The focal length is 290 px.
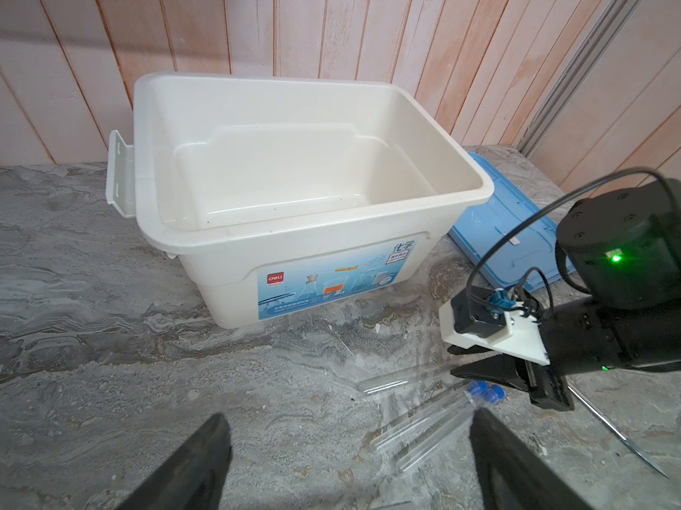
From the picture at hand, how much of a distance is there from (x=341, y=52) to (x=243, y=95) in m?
0.224

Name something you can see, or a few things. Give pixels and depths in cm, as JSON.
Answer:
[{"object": "white bin", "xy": [311, 88], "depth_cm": 37.2}]

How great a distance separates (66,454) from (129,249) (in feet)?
0.698

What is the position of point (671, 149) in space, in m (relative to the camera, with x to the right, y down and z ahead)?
(0.675, -0.200, 0.566)

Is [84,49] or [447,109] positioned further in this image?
[447,109]

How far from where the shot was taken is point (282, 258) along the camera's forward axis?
0.251 m

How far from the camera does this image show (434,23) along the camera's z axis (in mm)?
505

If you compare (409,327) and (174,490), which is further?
(409,327)

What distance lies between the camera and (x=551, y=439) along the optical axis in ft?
1.049

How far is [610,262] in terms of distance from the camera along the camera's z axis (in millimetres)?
185

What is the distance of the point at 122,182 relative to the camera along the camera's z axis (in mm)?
238

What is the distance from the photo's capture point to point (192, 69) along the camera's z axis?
426 mm

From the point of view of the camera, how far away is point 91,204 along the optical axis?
0.408 metres

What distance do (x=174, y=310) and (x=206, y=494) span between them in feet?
0.984

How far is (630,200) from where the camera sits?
187mm

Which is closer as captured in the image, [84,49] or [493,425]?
[493,425]

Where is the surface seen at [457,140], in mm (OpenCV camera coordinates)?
(296, -268, 718)

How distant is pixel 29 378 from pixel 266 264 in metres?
0.249
